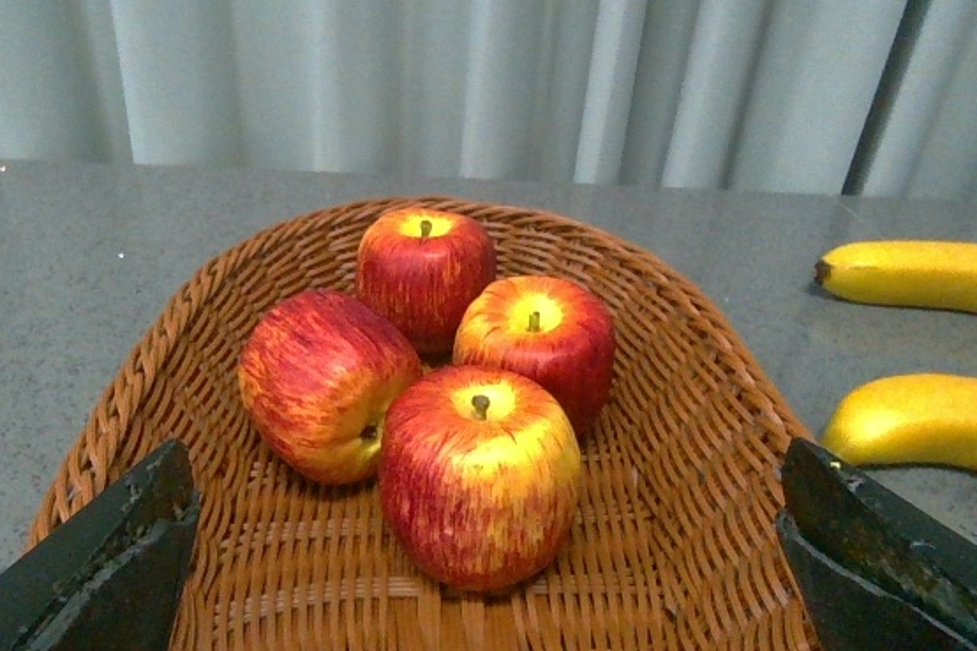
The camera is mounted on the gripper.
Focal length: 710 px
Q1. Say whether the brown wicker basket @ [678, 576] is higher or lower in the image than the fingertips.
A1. The brown wicker basket @ [678, 576] is lower in the image.

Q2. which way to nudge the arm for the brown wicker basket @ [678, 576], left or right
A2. Right, no doubt.

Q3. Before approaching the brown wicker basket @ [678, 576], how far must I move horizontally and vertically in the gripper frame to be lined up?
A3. The gripper should go 87 millimeters right and 141 millimeters down.

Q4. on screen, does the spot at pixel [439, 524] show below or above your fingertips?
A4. In the picture, the spot at pixel [439, 524] is below the fingertips.

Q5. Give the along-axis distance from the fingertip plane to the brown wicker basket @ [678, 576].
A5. Roughly 91 millimeters.

